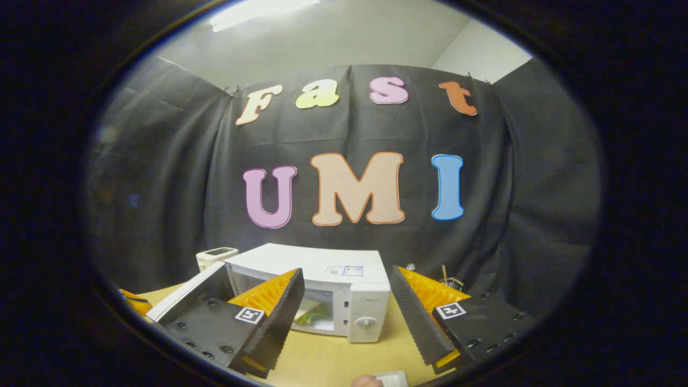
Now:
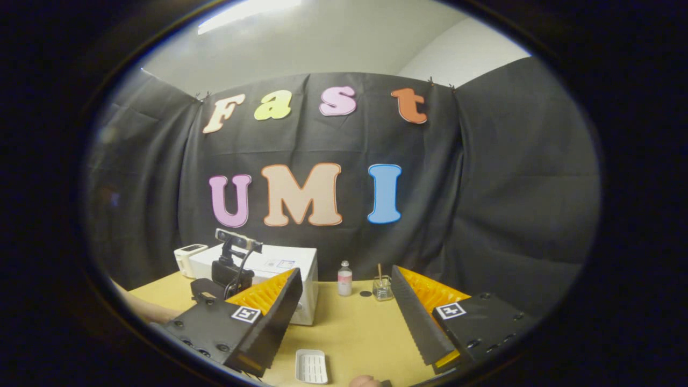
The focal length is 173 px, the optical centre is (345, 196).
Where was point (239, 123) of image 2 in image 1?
[279, 112]
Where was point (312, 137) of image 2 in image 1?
[366, 125]
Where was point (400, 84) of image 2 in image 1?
[444, 77]
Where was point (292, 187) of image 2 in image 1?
[347, 179]
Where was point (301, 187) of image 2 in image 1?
[358, 178]
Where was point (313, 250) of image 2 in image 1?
[375, 253]
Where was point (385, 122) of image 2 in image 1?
[441, 112]
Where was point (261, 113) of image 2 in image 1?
[304, 101]
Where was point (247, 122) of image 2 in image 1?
[288, 111]
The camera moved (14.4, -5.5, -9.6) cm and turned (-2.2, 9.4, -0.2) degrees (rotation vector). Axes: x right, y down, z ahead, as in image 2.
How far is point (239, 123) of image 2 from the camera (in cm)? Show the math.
Match in image 1: (279, 112)
Lens distortion: too large to triangulate
Depth by eye: about 76.6 cm
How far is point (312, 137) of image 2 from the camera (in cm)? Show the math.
Match in image 1: (366, 125)
Lens distortion: too large to triangulate
Depth by eye: about 78.6 cm
